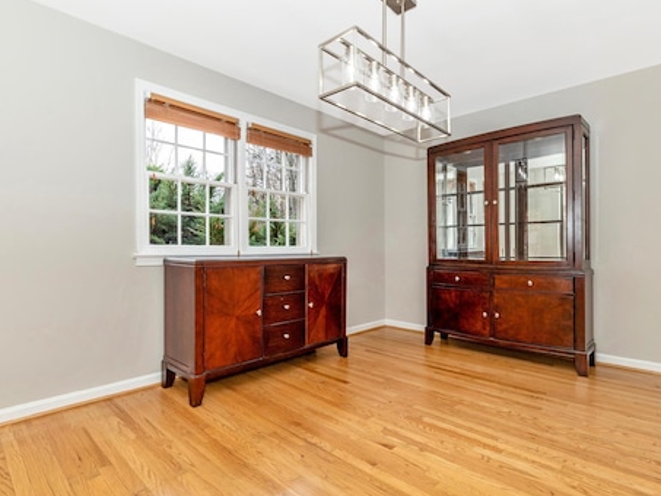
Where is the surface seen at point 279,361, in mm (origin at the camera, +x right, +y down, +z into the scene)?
(-413, 883, 3044)

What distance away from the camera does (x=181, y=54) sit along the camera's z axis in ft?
9.04

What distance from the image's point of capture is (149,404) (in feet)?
7.68

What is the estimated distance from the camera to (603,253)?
135 inches

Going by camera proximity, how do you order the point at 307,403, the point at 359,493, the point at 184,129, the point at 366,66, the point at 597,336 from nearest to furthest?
the point at 359,493 → the point at 366,66 → the point at 307,403 → the point at 184,129 → the point at 597,336

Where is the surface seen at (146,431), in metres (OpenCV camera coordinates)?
(-0.97, 0.96, 2.00)

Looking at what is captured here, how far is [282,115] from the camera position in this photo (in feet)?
11.7

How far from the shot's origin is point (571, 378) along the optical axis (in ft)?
9.84

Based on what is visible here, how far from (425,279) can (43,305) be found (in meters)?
3.52

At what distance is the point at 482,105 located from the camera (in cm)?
401

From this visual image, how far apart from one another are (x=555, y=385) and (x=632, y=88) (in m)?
2.44

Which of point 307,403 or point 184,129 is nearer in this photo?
point 307,403

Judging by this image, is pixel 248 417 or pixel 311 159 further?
pixel 311 159

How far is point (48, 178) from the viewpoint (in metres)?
2.16

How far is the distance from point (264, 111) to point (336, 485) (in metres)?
2.89

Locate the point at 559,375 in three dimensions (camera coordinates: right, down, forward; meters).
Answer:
(1.70, 0.95, 3.05)

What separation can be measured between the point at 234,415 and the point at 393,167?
3390 mm

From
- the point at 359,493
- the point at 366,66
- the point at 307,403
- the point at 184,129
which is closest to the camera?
the point at 359,493

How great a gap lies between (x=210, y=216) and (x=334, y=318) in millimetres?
1336

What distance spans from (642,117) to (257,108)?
3.12m

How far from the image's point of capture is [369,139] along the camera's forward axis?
4560 millimetres

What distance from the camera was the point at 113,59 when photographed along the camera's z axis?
245 centimetres

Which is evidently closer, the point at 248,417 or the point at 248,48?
the point at 248,417
